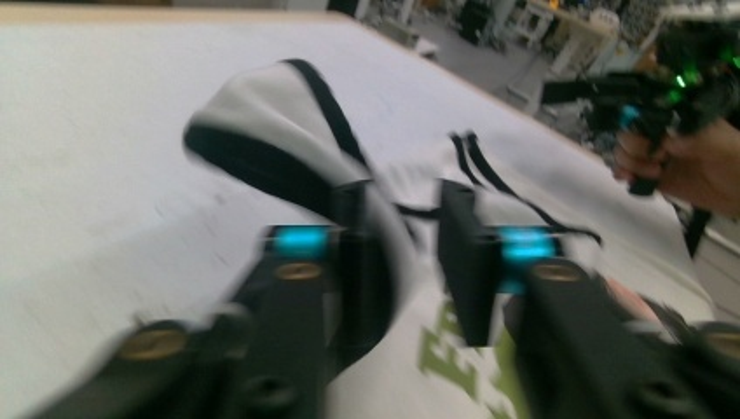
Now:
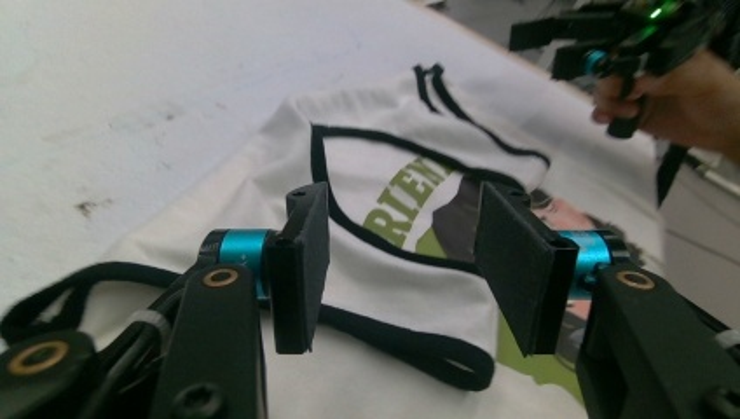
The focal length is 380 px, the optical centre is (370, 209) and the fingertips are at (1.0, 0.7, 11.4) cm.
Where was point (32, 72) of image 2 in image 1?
[73, 149]
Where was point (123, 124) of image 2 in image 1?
[171, 210]
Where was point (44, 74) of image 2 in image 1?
[85, 151]
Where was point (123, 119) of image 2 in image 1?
[170, 203]
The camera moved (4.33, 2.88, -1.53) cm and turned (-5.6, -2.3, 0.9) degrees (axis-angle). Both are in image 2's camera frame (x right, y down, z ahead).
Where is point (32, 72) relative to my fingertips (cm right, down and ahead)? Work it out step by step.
Match in image 1: (73, 149)
Lens distortion: small
Corrected for the turn = (73, 149) rotated by (5.6, 2.3, -0.9) degrees = (90, 117)
Parallax in x = 90 − 32 = 58 px
Pixels from centre = 90 − 370 = -280 px
Depth = (focal length × move right − pixels from centre × move ahead) ÷ parallax = (380 × 4.33 − (-280) × (-1.53)) ÷ 58 = (1645.4 − 428.4) ÷ 58 = 1217 ÷ 58 = 21.0 cm
Right of the camera ≈ -18.9 cm
Down from the camera ≈ -7.7 cm
From the fingertips = (right, down, depth) − fingertips = (-18.9, -7.7, 21.0) − (1.0, 0.7, 11.4) = (-19.9, -8.4, 9.6) cm
If I closed now, would that point be between the fingertips? no
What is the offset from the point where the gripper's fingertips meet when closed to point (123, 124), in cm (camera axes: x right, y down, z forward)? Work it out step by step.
Match in image 1: (171, 210)
Lens distortion: small
Corrected for the turn = (171, 210) rotated by (5.6, 2.3, -0.9) degrees = (189, 176)
Parallax in x = 189 − 123 = 66 px
Pixels from centre = 189 − 370 = -181 px
Depth = (focal length × move right − pixels from centre × move ahead) ÷ parallax = (380 × 4.33 − (-181) × (-1.53)) ÷ 66 = (1645.4 − 276.93) ÷ 66 = 1368.47 ÷ 66 = 20.7 cm
Right of the camera ≈ -13.6 cm
Down from the camera ≈ -4.7 cm
From the fingertips = (right, down, depth) − fingertips = (-13.6, -4.7, 20.7) − (1.0, 0.7, 11.4) = (-14.6, -5.4, 9.3) cm
If I closed now, would that point be between the fingertips? no
